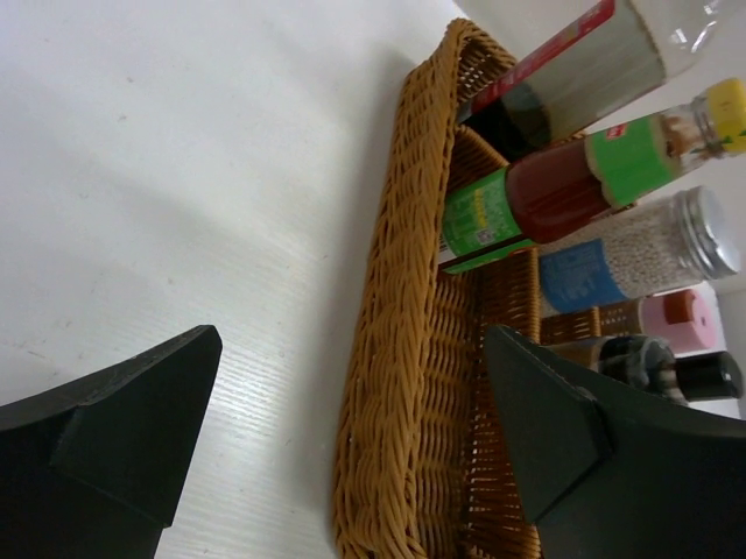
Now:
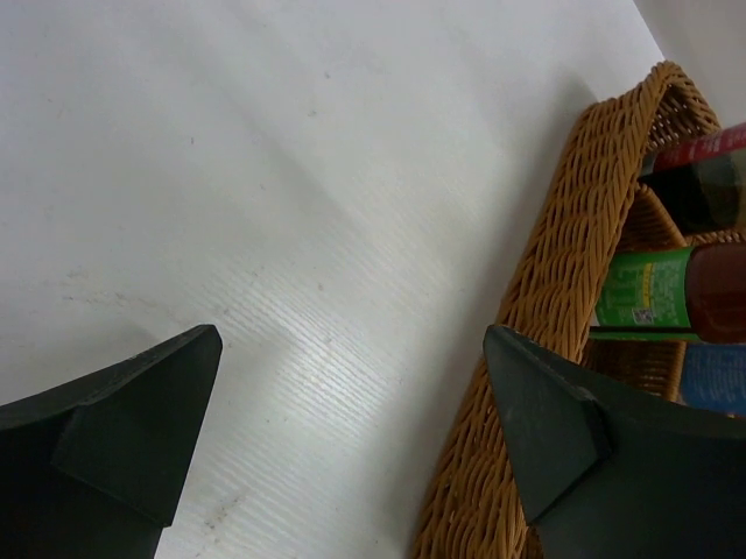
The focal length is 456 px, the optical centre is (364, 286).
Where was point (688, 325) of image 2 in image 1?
[519, 232]
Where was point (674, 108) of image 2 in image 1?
[481, 59]
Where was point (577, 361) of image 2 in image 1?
[431, 290]
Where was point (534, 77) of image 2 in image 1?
[350, 54]
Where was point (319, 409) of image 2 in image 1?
hidden
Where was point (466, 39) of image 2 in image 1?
[273, 28]
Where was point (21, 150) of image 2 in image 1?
out of view
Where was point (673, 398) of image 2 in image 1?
[536, 306]
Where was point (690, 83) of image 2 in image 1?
[485, 34]
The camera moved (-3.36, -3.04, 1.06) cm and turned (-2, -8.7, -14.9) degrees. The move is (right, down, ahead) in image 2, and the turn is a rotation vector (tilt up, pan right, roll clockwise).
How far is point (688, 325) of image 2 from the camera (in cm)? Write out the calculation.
Same point in image 1: (519, 232)
Lens distortion: small
Corrected for the turn = (519, 232) rotated by (2, 8.7, 14.9) degrees = (613, 266)
Shift in x = 613 − 688 = -75 px
Pixels from centre = 613 − 364 = 249 px
Depth = (focal length × move right − pixels from centre × move ahead) ÷ shift = (456 × (-3.36) − 249 × 1.06) ÷ (-75) = (-1532.16 − 263.94) ÷ (-75) = -1796.1 ÷ (-75) = 23.9 cm
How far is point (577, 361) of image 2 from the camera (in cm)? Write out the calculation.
Same point in image 1: (431, 290)
Lens distortion: small
Corrected for the turn = (431, 290) rotated by (2, 8.7, 14.9) degrees = (502, 301)
Shift in x = 502 − 577 = -75 px
Pixels from centre = 502 − 364 = 138 px
Depth = (focal length × move right − pixels from centre × move ahead) ÷ shift = (456 × (-3.36) − 138 × 1.06) ÷ (-75) = (-1532.16 − 146.28) ÷ (-75) = -1678.44 ÷ (-75) = 22.4 cm
